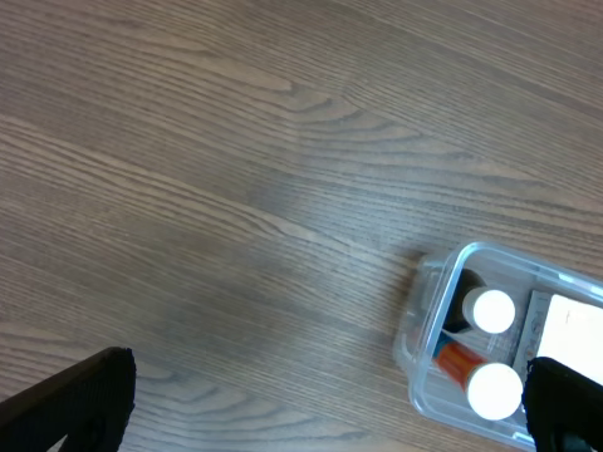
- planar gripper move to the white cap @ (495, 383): right by 10.2 centimetres, then down by 12.2 centimetres
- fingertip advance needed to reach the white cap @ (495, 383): 11.0 centimetres
